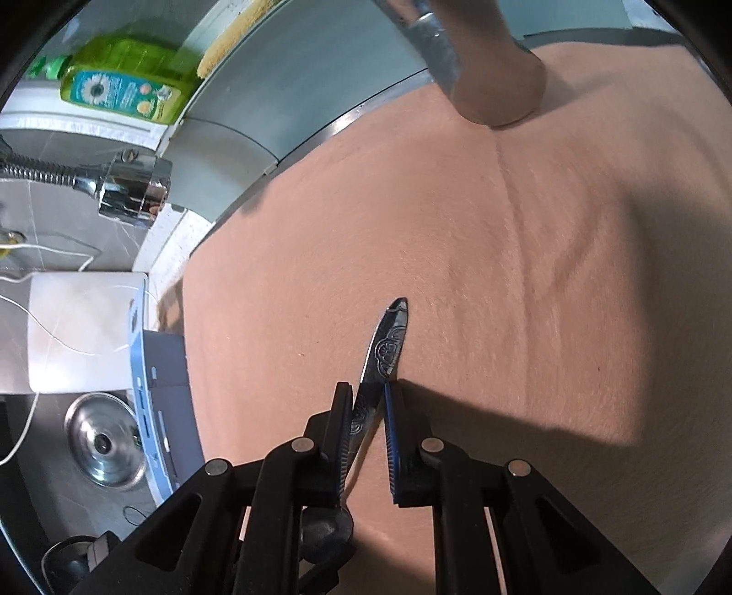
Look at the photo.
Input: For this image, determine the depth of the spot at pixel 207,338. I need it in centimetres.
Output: 24.4 centimetres
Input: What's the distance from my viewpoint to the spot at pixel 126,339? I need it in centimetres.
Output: 47.8 centimetres
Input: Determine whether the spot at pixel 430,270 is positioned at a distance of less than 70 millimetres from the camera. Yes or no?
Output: no
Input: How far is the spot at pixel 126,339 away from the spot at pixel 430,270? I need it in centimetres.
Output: 68.9 centimetres
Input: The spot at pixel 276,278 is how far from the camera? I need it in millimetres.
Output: 173 millimetres
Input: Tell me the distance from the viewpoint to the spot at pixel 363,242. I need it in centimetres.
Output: 13.4 centimetres
